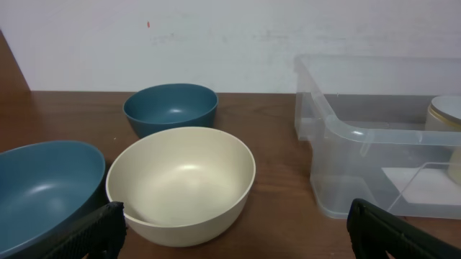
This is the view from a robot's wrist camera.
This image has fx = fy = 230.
distance left right from fingers to the blue cup at (173, 105)? Round it. Reply in plain English. The left/right gap between the gripper fingers and the blue cup at (173, 105) measures 12 cm to the left.
what's the forward distance to the blue cup at (173, 105) from the fingertips along the tool axis
Round it. Reply in plain English. To be level with the blue cup at (173, 105), the gripper must still advance 39 cm.
